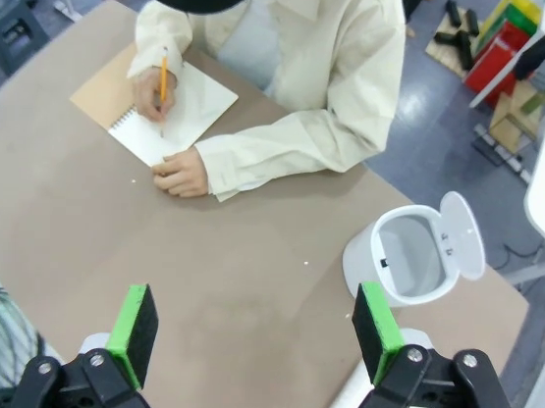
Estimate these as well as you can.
The picture puts point (294,108) at a depth of 645 mm.
The distance from the camera to point (400,140) is 1711 mm.
Point (17,60) lies at roughly 1539 mm from the camera.
Of point (476,57) and point (383,16), the more distant from the viewpoint is point (476,57).
The depth of point (404,233) is 537 mm.
Along the camera's viewing axis, point (21,173) is 558 mm out.
